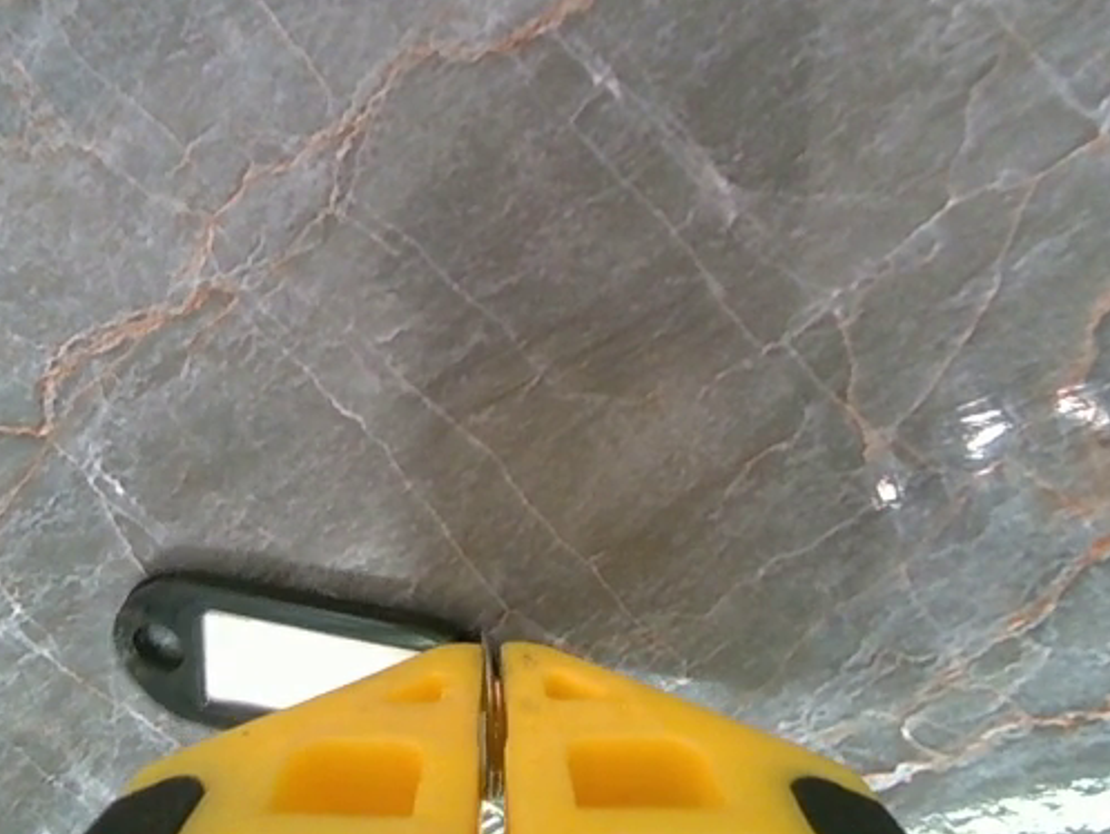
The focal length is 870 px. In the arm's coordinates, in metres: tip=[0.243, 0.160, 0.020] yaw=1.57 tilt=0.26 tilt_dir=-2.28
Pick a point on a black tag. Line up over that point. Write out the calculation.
Black tag: pixel (268, 652)
Spot straight below the gripper: (510, 644)
Gap right in the image ≈ -0.029 m
Gap up in the image ≈ -0.003 m
Image right, in the arm's axes = (cos(yaw), sin(yaw)) = (cos(1.57), sin(1.57)) = (0.001, 1.000)
Image up, in the arm's axes = (-sin(yaw), cos(yaw)) = (-1.000, 0.001)
Move = gap right × image right + gap up × image up = -0.029 × (0.001, 1.000) + (-0.003) × (-1.000, 0.001) = (0.003, -0.029) m
Goal = tip + move = (0.243, 0.160) + (0.003, -0.029) = (0.246, 0.131) m
Length of the move = √(0.003² + (-0.029)²) = 0.029 m
Lined up to begin with (within 0.02 m)? 0.029 ≥ 0.02, so no
